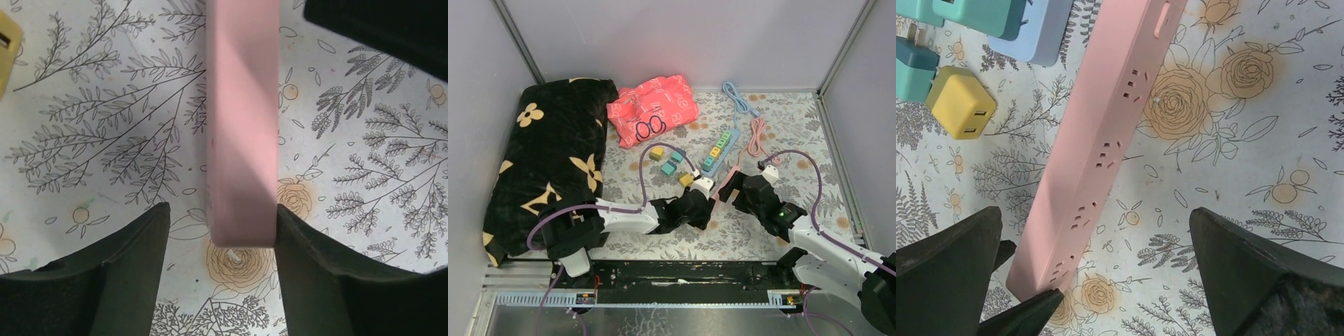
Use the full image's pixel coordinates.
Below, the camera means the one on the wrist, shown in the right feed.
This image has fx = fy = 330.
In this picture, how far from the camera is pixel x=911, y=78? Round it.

27 cm

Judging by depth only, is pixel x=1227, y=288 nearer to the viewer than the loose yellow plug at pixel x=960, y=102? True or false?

true

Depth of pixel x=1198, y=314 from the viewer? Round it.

21 cm

